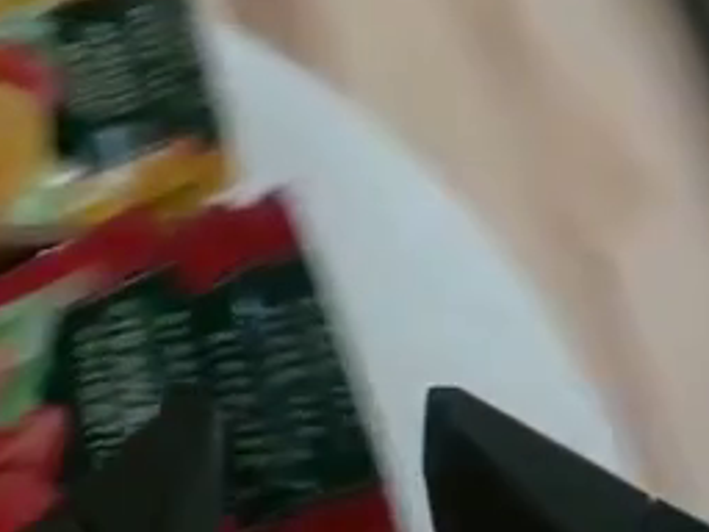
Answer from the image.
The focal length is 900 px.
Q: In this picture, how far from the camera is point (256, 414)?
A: roughly 14.6cm
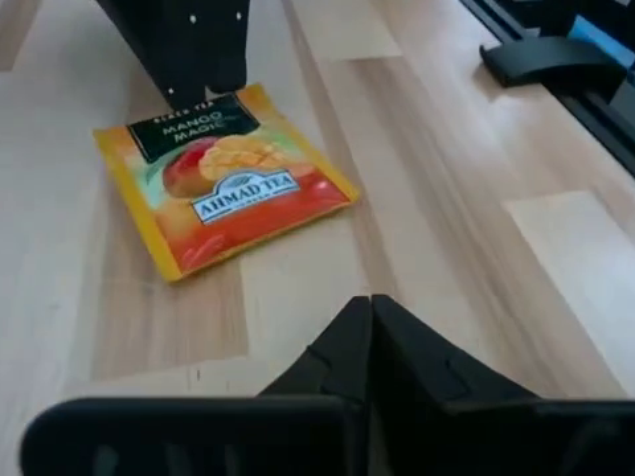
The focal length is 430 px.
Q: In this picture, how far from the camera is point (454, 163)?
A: roughly 16.2cm
